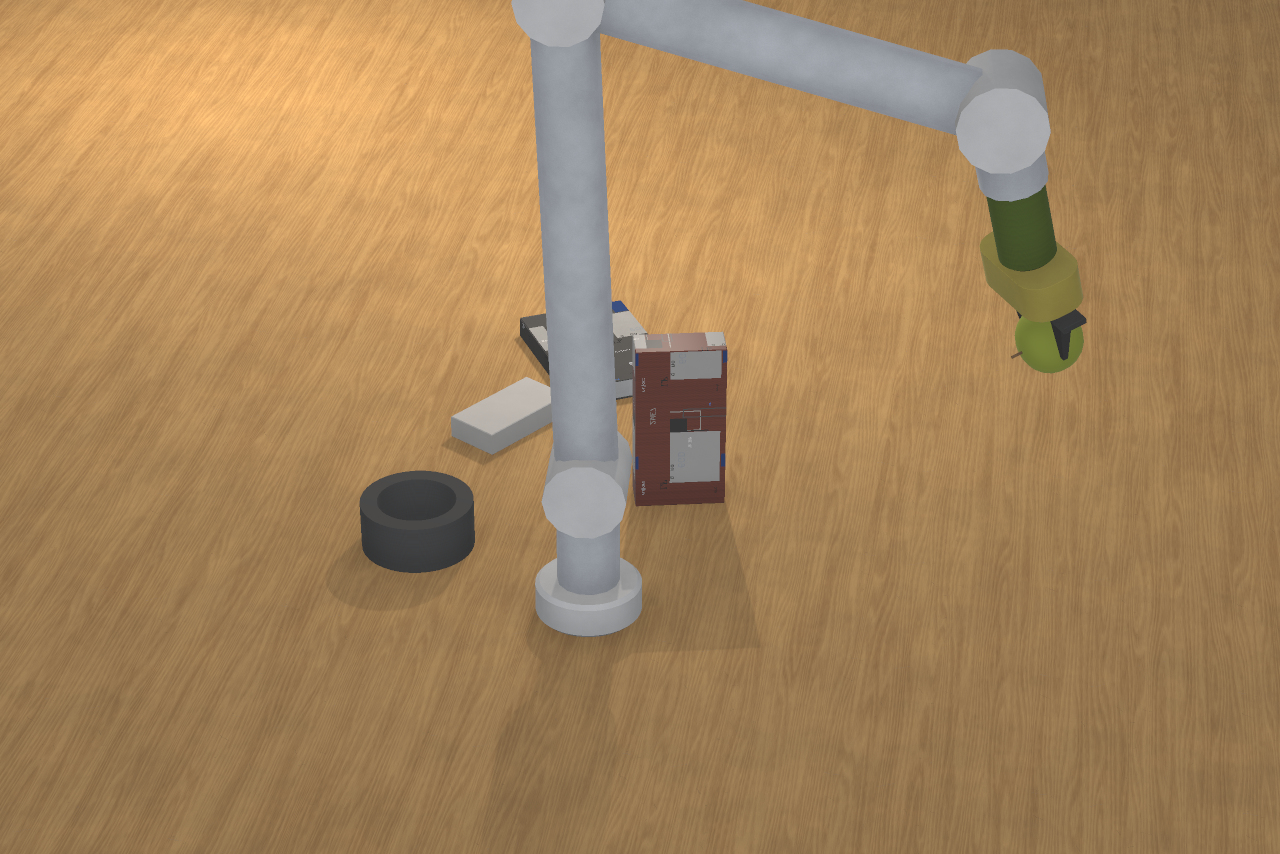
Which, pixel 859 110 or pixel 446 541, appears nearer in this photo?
pixel 446 541

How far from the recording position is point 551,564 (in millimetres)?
2582

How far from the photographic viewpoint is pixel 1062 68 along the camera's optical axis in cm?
370.4

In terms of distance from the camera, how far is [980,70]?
2.24m

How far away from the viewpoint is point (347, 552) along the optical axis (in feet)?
8.74

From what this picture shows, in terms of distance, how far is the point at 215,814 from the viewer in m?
2.31

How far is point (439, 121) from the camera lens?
3.55 meters

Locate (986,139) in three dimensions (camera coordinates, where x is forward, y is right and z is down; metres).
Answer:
(2.225, 0.277, -0.230)

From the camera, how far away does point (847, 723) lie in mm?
2425

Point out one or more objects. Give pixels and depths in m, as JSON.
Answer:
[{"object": "box", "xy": [504, 416], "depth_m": 2.844}]

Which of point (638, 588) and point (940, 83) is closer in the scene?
point (940, 83)

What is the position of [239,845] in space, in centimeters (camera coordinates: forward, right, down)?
(227.8, -32.8, 34.3)

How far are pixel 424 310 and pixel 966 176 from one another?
2.401 ft

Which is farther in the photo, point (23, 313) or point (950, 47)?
point (950, 47)

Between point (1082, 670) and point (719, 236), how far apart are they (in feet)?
3.07

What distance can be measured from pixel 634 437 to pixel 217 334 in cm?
57.9

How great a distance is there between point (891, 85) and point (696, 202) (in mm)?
1117

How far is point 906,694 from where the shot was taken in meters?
2.46
